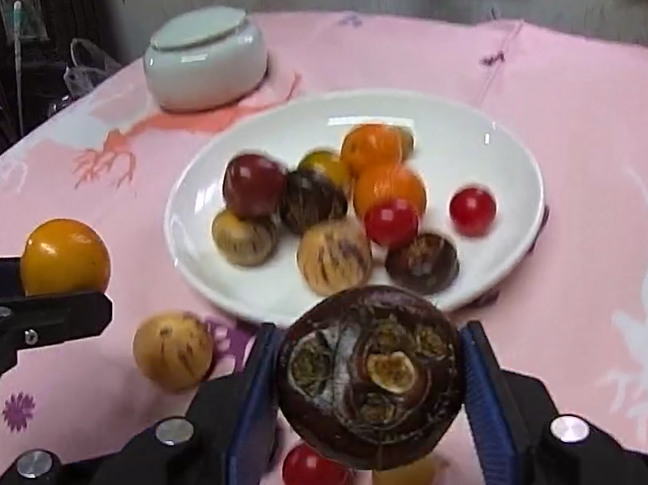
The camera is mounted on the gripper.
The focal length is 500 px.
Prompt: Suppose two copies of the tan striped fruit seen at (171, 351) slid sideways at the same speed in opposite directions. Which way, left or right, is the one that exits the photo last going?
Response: right

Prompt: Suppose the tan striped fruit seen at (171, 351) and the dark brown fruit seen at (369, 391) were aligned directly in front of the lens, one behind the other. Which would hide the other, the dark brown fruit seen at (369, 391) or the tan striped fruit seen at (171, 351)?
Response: the dark brown fruit

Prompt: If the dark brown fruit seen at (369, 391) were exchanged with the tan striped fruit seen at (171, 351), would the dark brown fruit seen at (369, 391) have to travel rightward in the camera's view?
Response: no

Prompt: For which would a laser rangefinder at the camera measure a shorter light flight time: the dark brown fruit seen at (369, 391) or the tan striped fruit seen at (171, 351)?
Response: the dark brown fruit

